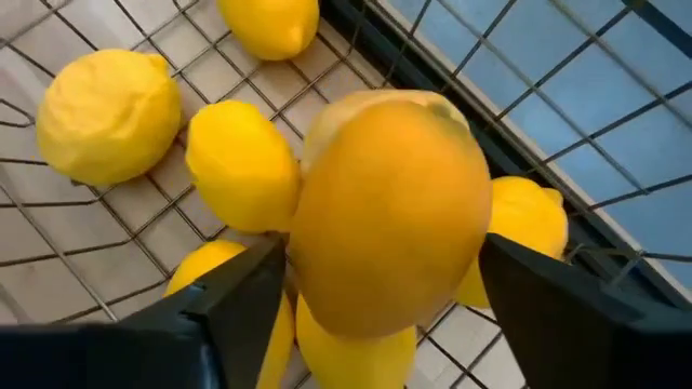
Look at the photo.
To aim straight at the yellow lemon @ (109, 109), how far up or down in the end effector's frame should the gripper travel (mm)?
up 36 millimeters
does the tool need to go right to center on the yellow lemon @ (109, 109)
no
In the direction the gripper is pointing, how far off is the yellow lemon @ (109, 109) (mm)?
61 millimeters
